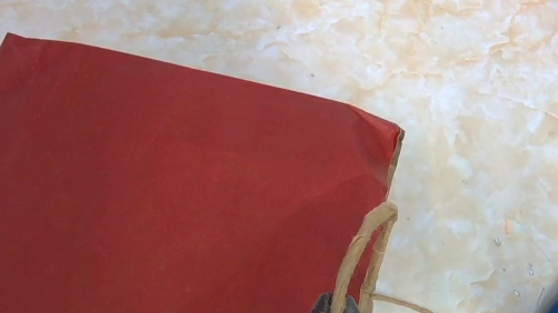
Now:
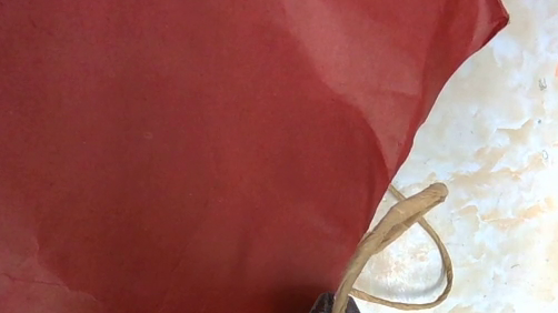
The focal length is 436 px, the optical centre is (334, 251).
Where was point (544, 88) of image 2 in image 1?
[499, 245]
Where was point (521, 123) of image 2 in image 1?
[489, 274]
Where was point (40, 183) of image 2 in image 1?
out of view
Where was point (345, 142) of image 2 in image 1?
out of view
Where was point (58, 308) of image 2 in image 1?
out of view
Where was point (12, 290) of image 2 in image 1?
out of view
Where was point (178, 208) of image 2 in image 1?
out of view
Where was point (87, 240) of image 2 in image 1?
out of view
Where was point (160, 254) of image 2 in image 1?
out of view
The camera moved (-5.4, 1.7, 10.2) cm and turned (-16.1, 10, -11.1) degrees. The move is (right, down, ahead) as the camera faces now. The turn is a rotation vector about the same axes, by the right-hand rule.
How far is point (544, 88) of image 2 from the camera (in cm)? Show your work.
In image 1: (499, 245)
Lens distortion: small
With the camera's turn undone = (499, 245) rotated by (16.1, -10, 11.1) degrees = (431, 147)
Parallax in x = 431 − 544 = -113 px
Pixels from centre = 431 − 334 = 97 px
Depth = (focal length × move right − pixels from centre × move ahead) ÷ parallax = (436 × (-5.4) − 97 × 10.2) ÷ (-113) = (-2354.4 − 989.4) ÷ (-113) = -3343.8 ÷ (-113) = 29.6 cm
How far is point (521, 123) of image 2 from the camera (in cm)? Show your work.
In image 1: (489, 274)
Lens distortion: small
With the camera's turn undone = (489, 274) rotated by (16.1, -10, 11.1) degrees = (414, 174)
Parallax in x = 414 − 521 = -107 px
Pixels from centre = 414 − 334 = 80 px
Depth = (focal length × move right − pixels from centre × move ahead) ÷ parallax = (436 × (-5.4) − 80 × 10.2) ÷ (-107) = (-2354.4 − 816) ÷ (-107) = -3170.4 ÷ (-107) = 29.6 cm
